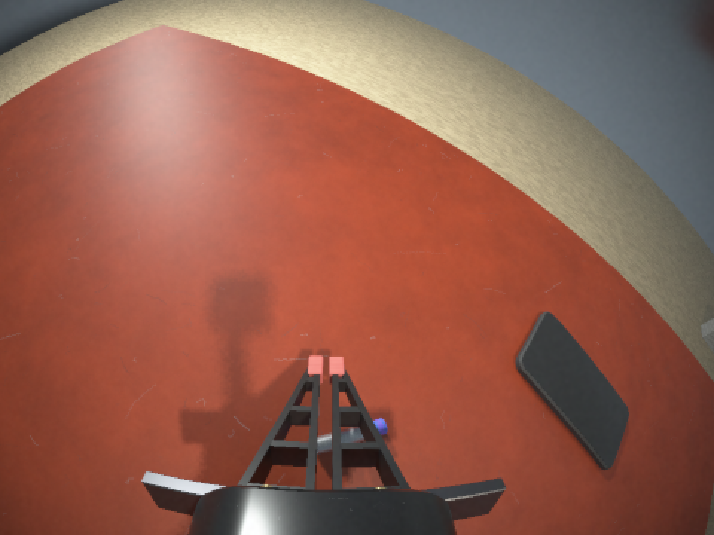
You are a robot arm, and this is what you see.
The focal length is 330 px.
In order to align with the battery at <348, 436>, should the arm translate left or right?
right

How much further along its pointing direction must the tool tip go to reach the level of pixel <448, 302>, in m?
0.073 m

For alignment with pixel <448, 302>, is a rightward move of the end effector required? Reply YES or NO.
YES

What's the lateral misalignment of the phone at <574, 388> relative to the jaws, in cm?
21.3 cm right

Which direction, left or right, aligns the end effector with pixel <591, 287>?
right

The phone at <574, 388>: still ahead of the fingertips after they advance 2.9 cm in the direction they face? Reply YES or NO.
NO

